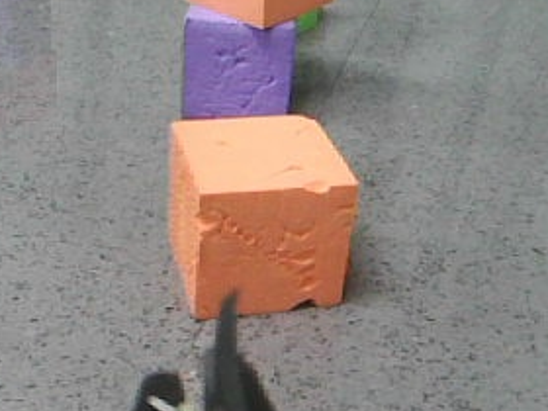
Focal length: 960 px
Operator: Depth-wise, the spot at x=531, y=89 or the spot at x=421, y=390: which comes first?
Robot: spot at x=421, y=390
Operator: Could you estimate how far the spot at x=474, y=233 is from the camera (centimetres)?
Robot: 45.8
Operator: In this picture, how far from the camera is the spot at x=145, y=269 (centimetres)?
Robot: 41.2
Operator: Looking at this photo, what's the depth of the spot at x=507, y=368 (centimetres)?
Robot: 37.9
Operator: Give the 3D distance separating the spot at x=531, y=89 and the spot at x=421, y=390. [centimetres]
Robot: 29.5
